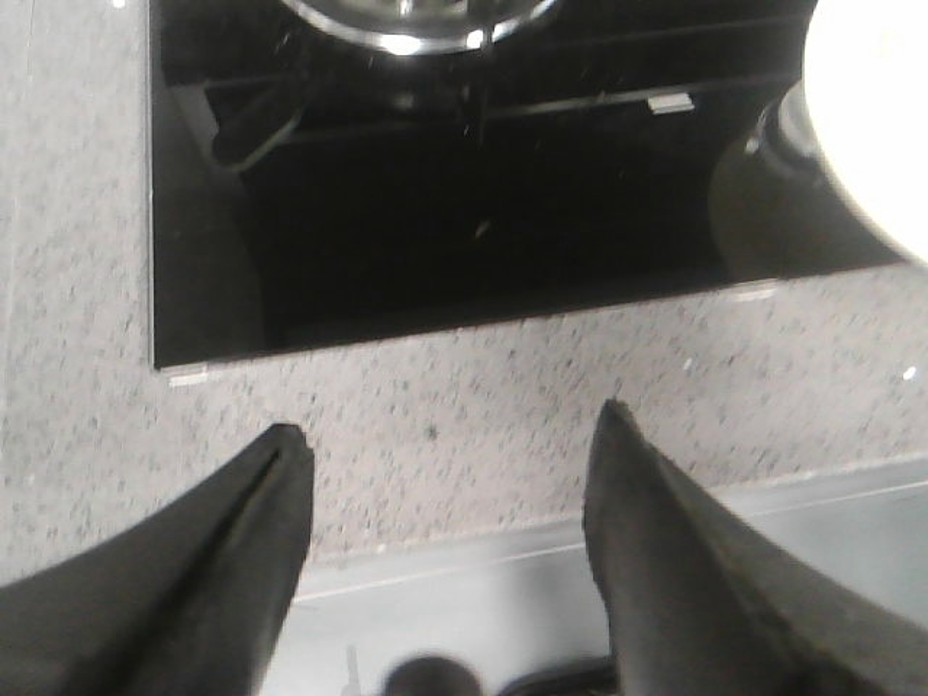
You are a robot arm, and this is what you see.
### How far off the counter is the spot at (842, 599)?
8.2 in.

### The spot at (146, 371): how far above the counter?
0.0 in.

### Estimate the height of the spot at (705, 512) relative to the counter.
7.6 in.

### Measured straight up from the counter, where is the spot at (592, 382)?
0.0 in.

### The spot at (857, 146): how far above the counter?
2.1 in.

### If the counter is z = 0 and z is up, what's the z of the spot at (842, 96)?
2.0 in.

